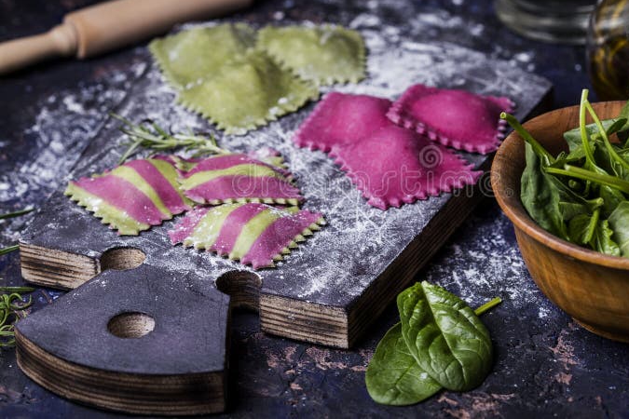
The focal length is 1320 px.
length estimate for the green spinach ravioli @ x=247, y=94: 0.073 metres
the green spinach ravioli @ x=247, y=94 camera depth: 0.708 metres
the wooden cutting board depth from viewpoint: 0.568 metres
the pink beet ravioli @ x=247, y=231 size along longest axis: 0.068 metres
